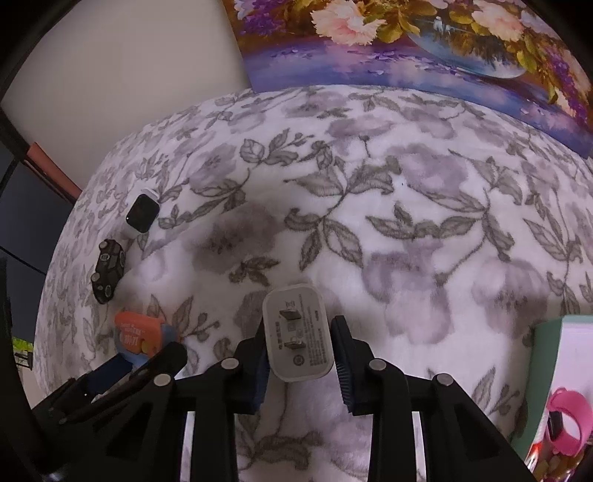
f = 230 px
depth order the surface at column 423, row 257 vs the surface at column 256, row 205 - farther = the surface at column 256, row 205
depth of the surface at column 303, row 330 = 9 cm
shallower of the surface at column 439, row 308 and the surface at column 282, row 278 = the surface at column 439, row 308
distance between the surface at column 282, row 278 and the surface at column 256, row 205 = 6 cm
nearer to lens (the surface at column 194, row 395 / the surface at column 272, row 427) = the surface at column 194, row 395
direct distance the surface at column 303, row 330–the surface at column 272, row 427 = 8 cm
